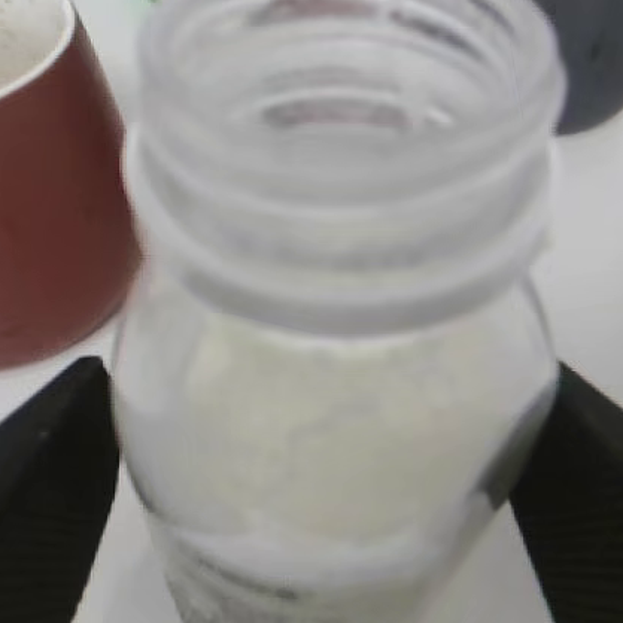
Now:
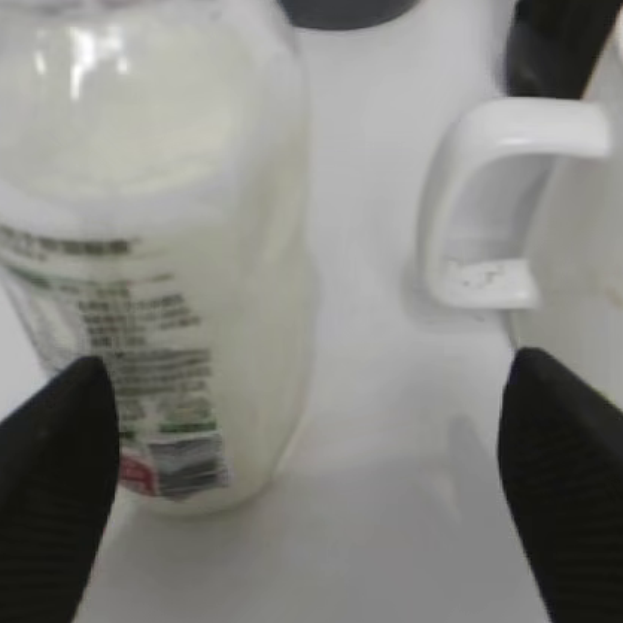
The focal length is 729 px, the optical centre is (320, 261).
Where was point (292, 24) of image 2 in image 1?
hidden
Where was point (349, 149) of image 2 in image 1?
[529, 282]
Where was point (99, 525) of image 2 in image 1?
on the gripper
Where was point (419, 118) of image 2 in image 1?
[610, 256]
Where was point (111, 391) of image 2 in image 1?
on the gripper
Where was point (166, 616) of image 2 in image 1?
out of view
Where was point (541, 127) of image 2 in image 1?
out of view
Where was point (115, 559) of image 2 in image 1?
out of view
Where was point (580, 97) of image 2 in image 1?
out of view
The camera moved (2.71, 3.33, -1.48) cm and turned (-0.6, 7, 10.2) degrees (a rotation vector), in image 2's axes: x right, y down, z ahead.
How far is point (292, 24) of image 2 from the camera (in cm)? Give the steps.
In image 1: hidden, so can't triangulate
Depth by eye ≈ 30.3 cm
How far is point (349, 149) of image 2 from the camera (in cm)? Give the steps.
In image 1: (529, 282)
Lens distortion: small
Without the rotation = (529, 282) rotated by (0.6, -7, -10.2) degrees = (436, 245)
Shift in y = 245 - 149 = 96 px
Pixels from centre = 245 - 261 = -16 px
Depth = (focal length · move down - pixels from centre · move ahead) / shift = (729 · 3.33 - (-16) · (-1.48)) / 96 = (2427.57 - 23.68) / 96 = 2403.89 / 96 = 25.0 cm
